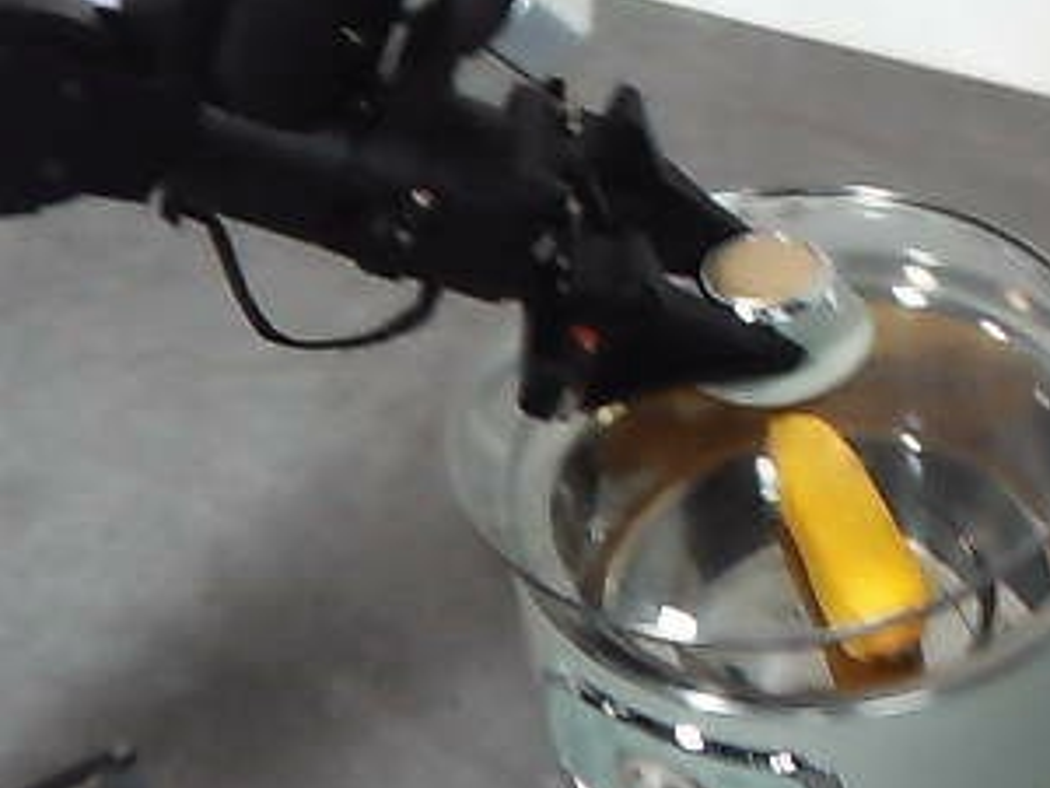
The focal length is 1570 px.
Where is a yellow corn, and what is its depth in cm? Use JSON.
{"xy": [845, 551], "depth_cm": 59.2}
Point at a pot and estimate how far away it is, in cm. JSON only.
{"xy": [939, 772], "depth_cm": 52.8}
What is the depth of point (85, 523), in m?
0.774
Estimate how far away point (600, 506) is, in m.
0.635
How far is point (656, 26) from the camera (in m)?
1.022
